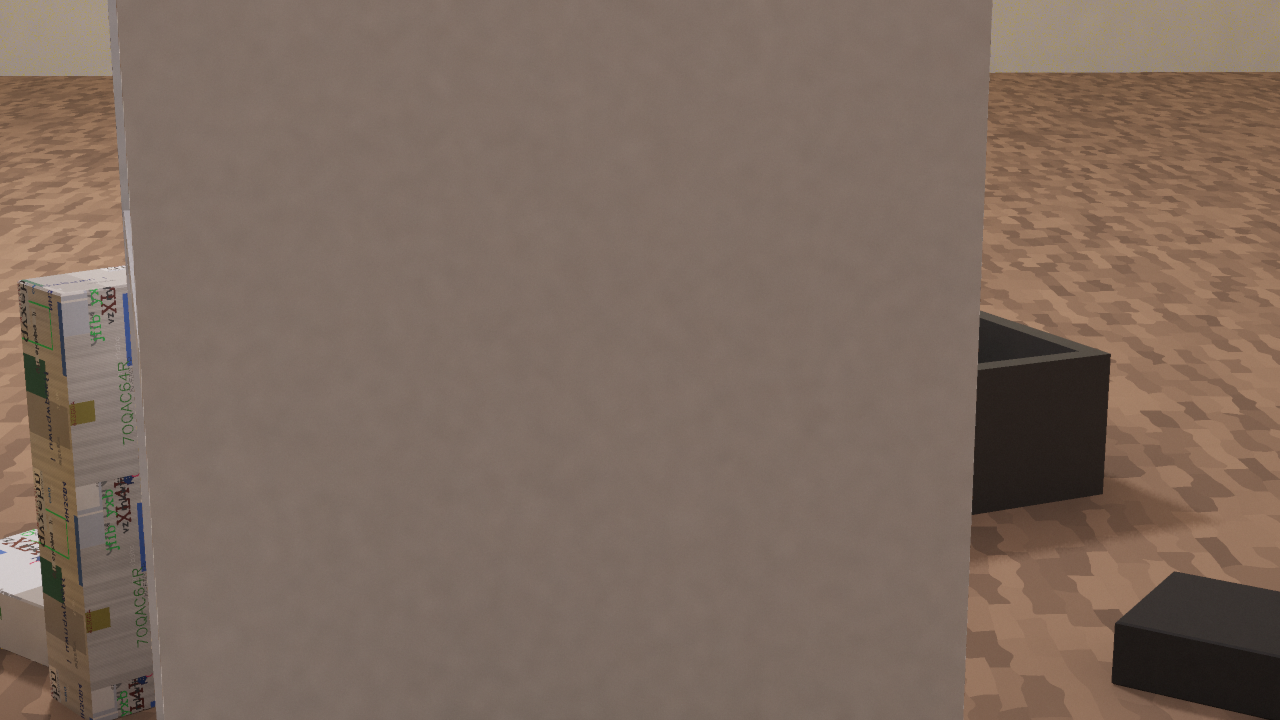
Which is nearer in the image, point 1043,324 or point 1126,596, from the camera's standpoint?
point 1126,596

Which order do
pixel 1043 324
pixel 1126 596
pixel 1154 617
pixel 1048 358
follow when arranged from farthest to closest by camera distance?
pixel 1043 324 → pixel 1048 358 → pixel 1126 596 → pixel 1154 617

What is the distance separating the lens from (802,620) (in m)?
0.410

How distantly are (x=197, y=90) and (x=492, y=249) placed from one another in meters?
0.064

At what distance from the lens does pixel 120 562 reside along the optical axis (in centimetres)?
70.4

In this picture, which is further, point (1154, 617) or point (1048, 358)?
point (1048, 358)

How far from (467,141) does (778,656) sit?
0.132m

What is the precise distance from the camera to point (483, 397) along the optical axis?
37.9 cm

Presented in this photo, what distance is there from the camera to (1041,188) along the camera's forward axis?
2015mm

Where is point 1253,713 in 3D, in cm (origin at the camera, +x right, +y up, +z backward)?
(23.2, -13.3, -71.4)

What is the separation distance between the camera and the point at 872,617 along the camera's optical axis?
0.415 metres

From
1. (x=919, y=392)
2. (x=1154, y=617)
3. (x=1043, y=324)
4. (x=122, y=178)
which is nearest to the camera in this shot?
(x=919, y=392)

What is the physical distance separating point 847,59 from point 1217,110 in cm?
251.2

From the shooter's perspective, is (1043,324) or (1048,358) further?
(1043,324)

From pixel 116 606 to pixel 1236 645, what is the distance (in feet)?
1.381

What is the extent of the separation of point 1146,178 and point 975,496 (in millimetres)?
1231

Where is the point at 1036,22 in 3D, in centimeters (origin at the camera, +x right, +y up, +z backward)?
(69.7, 59.4, -332.9)

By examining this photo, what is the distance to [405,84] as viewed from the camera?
1.183 feet

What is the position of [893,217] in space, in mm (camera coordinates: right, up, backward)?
(53, 30, -395)

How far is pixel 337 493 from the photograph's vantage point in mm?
375

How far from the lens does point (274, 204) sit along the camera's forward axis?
1.178ft

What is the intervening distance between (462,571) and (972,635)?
1.478 feet

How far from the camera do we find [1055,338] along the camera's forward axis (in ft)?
3.276
